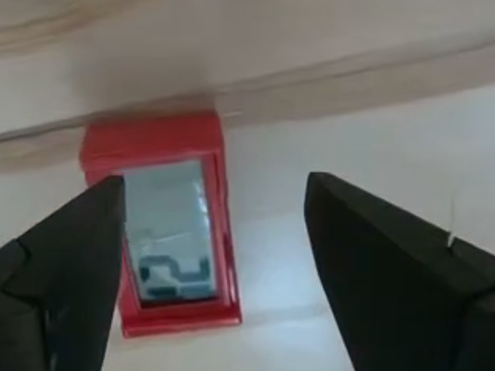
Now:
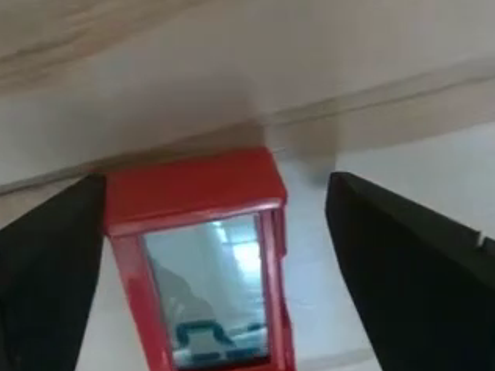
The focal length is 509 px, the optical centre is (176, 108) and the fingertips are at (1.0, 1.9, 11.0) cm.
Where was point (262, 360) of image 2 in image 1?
[210, 292]
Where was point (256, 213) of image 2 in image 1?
[202, 159]
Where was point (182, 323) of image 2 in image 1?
[143, 257]
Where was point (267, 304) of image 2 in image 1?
[214, 243]
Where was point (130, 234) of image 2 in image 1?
[101, 170]
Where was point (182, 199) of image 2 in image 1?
[145, 146]
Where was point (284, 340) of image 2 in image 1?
[228, 277]
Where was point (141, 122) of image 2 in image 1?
[118, 85]
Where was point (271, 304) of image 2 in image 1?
[217, 243]
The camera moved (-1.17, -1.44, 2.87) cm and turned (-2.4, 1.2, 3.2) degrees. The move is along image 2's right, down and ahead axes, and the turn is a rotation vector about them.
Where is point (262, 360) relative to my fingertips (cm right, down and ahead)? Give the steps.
Match in image 1: (210, 292)
Lens distortion: small
Corrected for the turn = (210, 292) rotated by (2.4, -1.2, -3.2) degrees = (208, 266)
Disparity in y = 266 - 360 = -94 px
Pixels from centre = 266 - 108 = 158 px
Depth = (focal length × move down - pixels from centre × move ahead) / disparity = (509 × (-1.44) - 158 × 2.87) / (-94) = (-732.96 - 453.46) / (-94) = -1186.42 / (-94) = 12.6 cm
Right of the camera = (x - centre x) × depth / focal length = (262 - 176) × 12.6 / 509 = 2.1 cm
Down from the camera = (y - centre y) × depth / focal length = (360 - 108) × 12.6 / 509 = 6.2 cm
From the fingertips = (right, down, depth) - fingertips = (2.1, 6.2, 12.6) - (1.0, 1.9, 11.0) = (1.1, 4.3, 1.6) cm
Between the fingers? no
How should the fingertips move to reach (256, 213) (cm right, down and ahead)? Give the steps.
Match in image 1: (202, 159)
Lens distortion: small
Corrected for the turn = (202, 159) rotated by (2.4, -1.2, -3.2) degrees = (193, 136)
Disparity in y = 136 - 213 = -77 px
Pixels from centre = 136 - 108 = 28 px
Depth = (focal length × move down - pixels from centre × move ahead) / disparity = (509 × (-1.44) - 28 × 2.87) / (-77) = (-732.96 - 80.36) / (-77) = -813.32 / (-77) = 10.6 cm
Right of the camera = (x - centre x) × depth / focal length = (256 - 176) × 10.6 / 509 = 1.7 cm
Down from the camera = (y - centre y) × depth / focal length = (213 - 108) × 10.6 / 509 = 2.2 cm
From the fingertips = (right, down, depth) - fingertips = (1.7, 2.2, 10.6) - (1.0, 1.9, 11.0) = (0.7, 0.3, -0.4) cm
Between the fingers? yes
